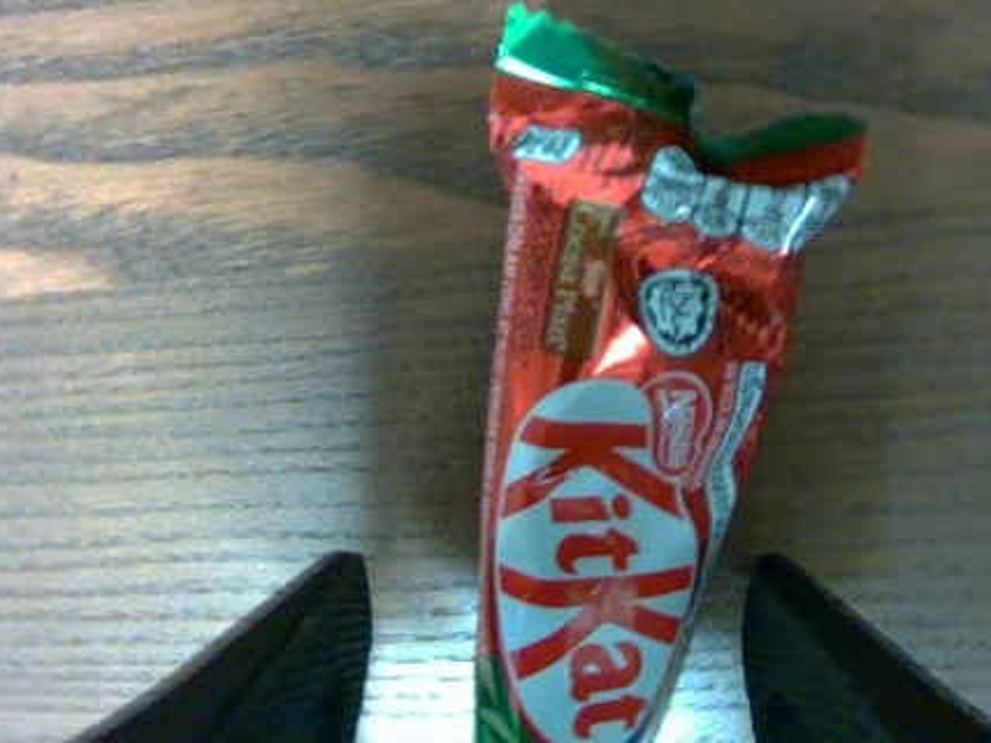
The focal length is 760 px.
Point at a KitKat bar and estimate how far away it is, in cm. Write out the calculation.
Pixel: (667, 219)
Edge pixels: (478, 690), (687, 81)
Span in pixels = sqrt((687 - 478)**2 + (690 - 81)**2) = 644 px
Real span ~ 6.6 cm
Depth = focal length * real span / span in pixels = 760 * 6.6 / 644 = 7.8 cm
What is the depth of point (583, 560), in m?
0.07
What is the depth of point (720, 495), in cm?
8.4
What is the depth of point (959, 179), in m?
0.09
